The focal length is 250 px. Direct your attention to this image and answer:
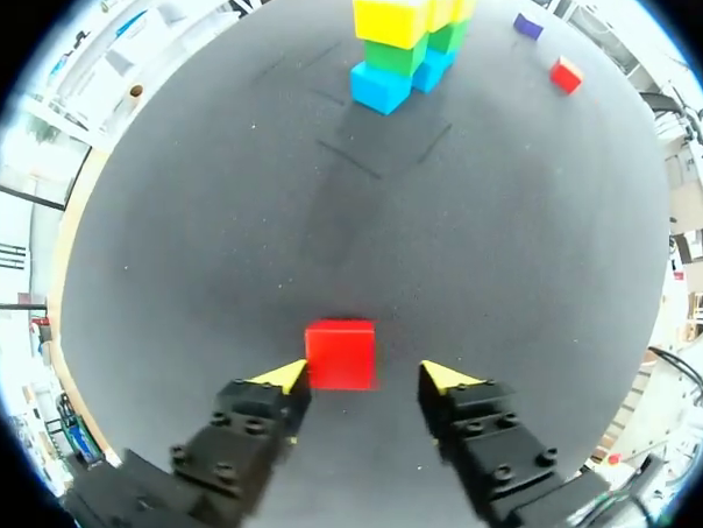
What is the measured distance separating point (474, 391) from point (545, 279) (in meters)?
0.109

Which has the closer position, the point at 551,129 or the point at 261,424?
the point at 261,424

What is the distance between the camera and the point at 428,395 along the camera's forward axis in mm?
84

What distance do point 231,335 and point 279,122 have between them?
0.490 feet

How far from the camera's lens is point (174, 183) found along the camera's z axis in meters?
0.156

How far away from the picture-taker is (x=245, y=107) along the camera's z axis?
6.21 inches

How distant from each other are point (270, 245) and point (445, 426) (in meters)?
0.129

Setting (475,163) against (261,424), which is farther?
(475,163)

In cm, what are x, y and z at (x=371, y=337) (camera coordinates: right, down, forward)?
(0.9, 3.2, 10.3)

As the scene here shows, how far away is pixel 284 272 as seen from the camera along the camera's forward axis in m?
0.139

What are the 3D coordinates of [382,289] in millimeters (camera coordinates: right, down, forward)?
(17, 14, 133)

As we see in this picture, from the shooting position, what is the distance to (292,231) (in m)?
0.141

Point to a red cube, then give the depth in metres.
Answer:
(339,354), 0.103 metres

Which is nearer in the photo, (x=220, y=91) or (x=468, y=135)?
(x=468, y=135)

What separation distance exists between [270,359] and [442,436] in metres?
0.106

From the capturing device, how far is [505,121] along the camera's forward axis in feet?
0.453

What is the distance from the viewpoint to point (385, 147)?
0.142 m

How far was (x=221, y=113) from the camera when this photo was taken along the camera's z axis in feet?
0.524
